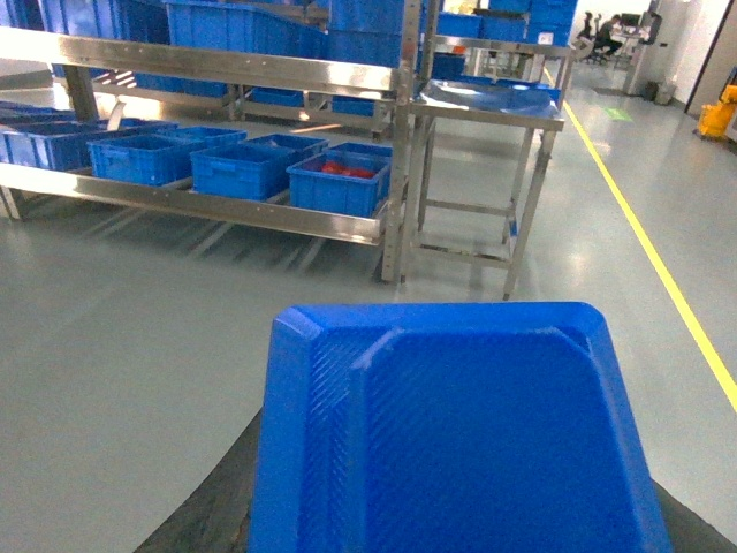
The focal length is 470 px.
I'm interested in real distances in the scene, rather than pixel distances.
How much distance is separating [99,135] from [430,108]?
4.934 feet

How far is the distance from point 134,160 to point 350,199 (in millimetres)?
914

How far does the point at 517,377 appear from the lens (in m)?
0.064

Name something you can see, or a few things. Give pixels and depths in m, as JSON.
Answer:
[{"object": "end blue bin", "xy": [336, 186], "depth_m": 1.792}]

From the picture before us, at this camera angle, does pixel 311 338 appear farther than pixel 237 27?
No

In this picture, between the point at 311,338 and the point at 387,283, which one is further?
the point at 387,283

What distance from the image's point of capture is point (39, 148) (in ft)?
6.373

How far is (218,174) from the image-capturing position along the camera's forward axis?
1.904 meters

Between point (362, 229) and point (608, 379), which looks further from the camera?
point (362, 229)

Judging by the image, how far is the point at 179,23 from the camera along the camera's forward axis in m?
1.621

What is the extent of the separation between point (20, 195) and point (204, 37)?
141.8cm

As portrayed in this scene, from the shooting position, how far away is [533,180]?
173.9 centimetres

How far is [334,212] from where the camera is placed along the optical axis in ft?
6.048

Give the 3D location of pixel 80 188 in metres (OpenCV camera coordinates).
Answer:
(-1.281, -0.428, 1.984)

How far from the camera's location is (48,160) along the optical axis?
6.431 ft

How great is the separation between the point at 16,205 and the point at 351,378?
287.4 centimetres

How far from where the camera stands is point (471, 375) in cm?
6.4

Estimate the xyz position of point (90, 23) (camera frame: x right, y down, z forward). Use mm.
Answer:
(-1018, -935, 1634)
